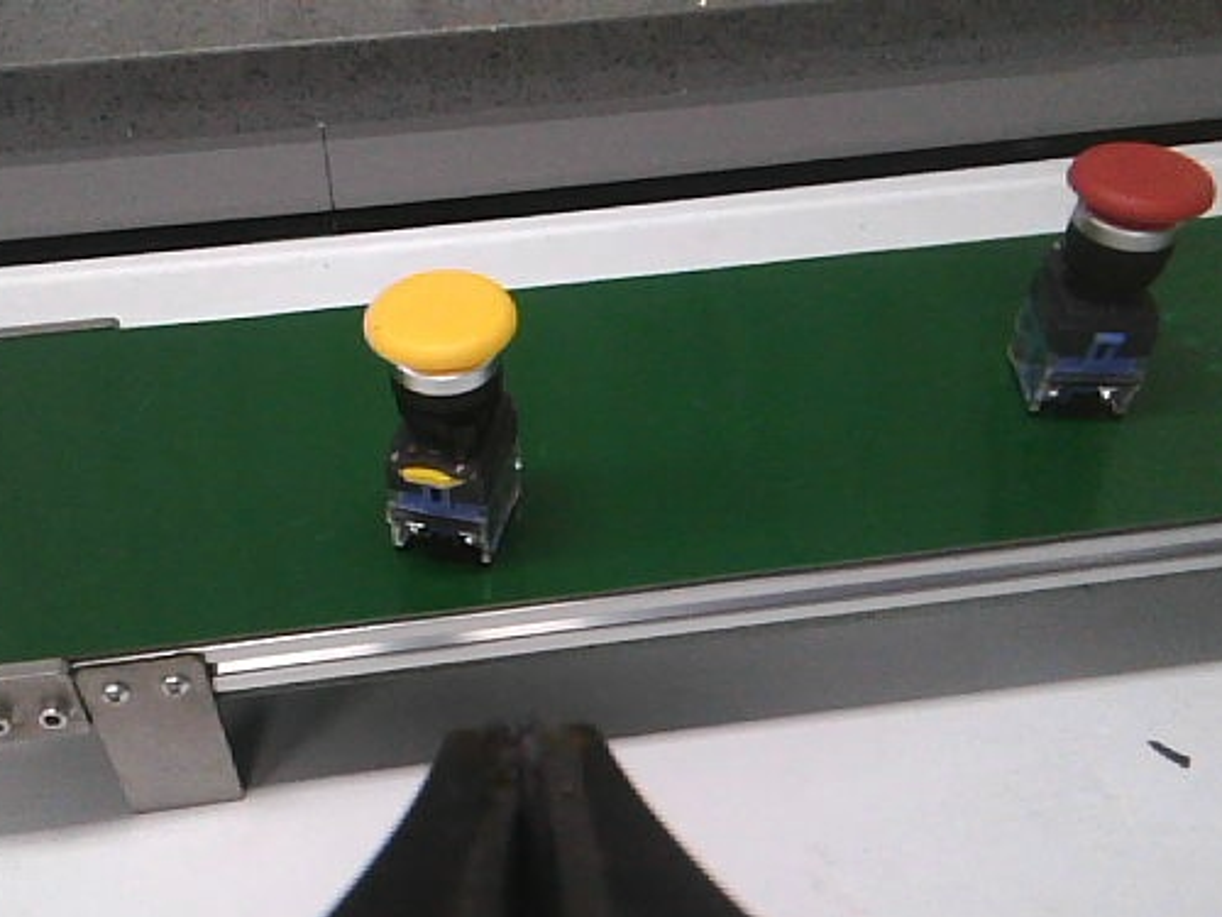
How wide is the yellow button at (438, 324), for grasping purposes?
1.5 inches or so.

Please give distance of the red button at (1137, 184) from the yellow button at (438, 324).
7.6 inches or so.

